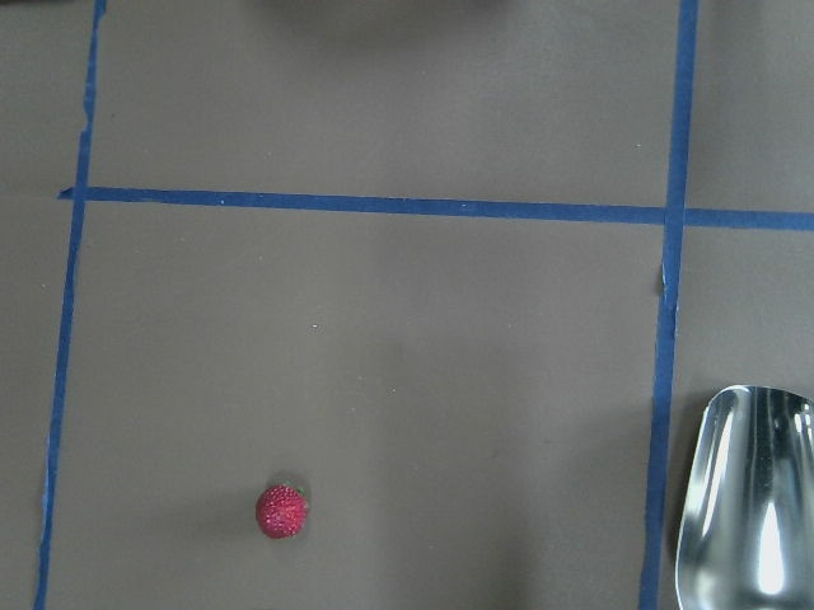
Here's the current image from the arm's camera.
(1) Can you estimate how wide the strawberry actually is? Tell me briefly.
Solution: My estimate is 3.1 centimeters.
